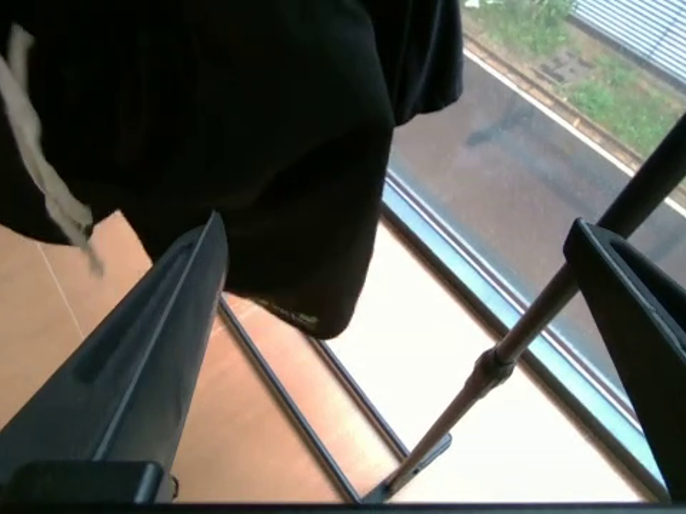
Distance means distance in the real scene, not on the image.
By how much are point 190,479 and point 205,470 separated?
0.036 metres

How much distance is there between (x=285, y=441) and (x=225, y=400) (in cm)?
19.4

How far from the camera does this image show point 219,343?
132.3 centimetres

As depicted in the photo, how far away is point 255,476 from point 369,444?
29.7 centimetres

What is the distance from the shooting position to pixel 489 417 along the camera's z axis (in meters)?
1.289

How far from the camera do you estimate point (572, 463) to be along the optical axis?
1233 mm

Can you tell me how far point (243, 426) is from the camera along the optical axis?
121.1 centimetres

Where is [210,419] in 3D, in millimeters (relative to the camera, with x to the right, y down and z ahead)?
(-339, 420, 1212)

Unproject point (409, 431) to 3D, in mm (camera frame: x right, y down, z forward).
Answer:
(181, 472, 1239)

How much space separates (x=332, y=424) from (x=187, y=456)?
1.195ft

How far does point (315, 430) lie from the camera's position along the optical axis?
1.225 meters

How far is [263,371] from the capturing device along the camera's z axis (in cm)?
129.0

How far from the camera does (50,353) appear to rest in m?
1.201

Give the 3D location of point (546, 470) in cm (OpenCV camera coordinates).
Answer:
(55.1, 57.7, 122.0)

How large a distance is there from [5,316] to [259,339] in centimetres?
65.8

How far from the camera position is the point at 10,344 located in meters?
1.204

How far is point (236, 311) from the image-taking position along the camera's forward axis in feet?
4.539

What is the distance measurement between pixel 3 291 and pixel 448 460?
1277 millimetres
